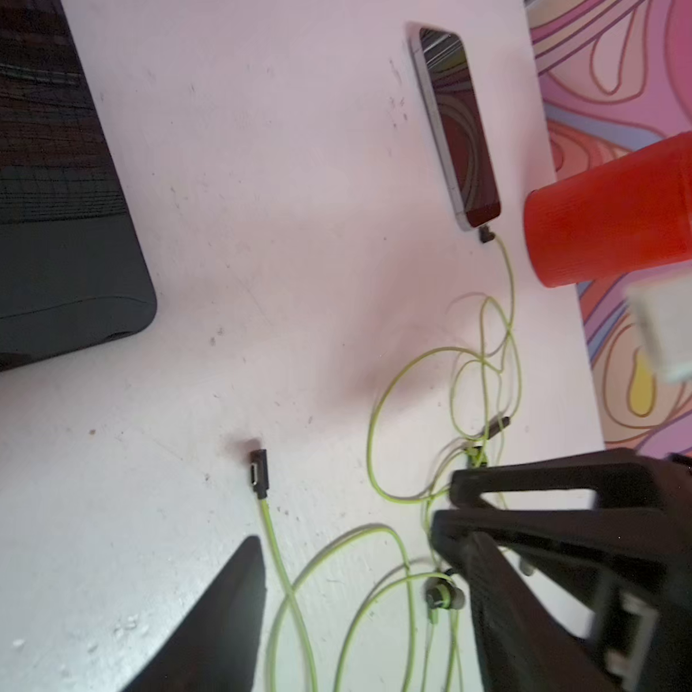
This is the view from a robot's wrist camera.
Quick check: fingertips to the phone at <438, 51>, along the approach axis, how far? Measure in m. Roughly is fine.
~0.31 meters

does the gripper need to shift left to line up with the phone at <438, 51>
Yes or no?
No

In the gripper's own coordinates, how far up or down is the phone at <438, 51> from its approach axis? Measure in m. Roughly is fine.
0.14 meters up

